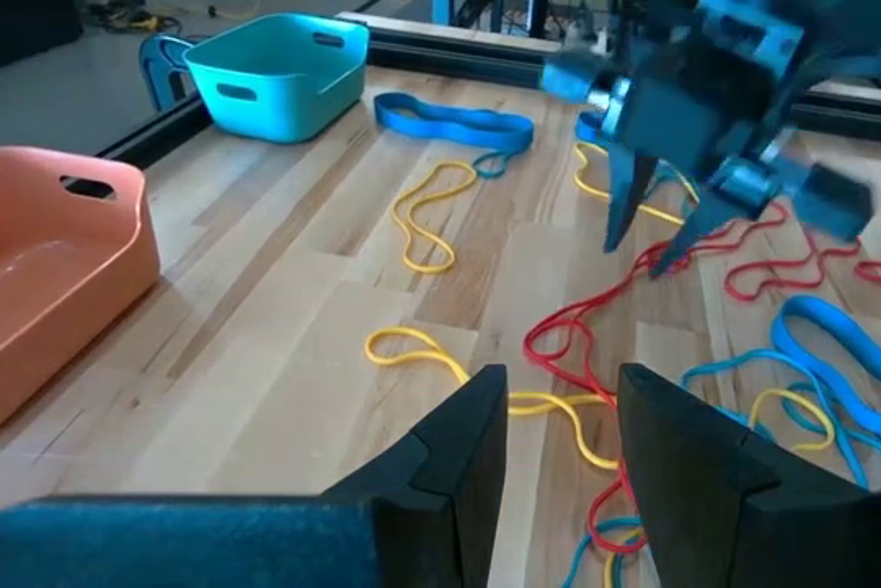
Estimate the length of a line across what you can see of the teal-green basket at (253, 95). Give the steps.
Physical size ≈ 14.0 cm
Edge pixels: (193, 77), (363, 77)
Apparent size = 363 − 193 = 170 px
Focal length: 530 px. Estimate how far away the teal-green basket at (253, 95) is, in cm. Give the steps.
Distance from the camera = focal length × physical size ÷ apparent size = 530 × 14.0 ÷ 170 = 43.6 cm
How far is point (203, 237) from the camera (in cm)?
33.5
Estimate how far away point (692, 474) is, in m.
0.07
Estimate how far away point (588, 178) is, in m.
0.44
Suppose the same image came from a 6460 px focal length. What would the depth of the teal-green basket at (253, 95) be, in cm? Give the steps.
Distance from the camera = focal length × physical size ÷ apparent size = 6460 × 14.0 ÷ 170 = 532.0 cm
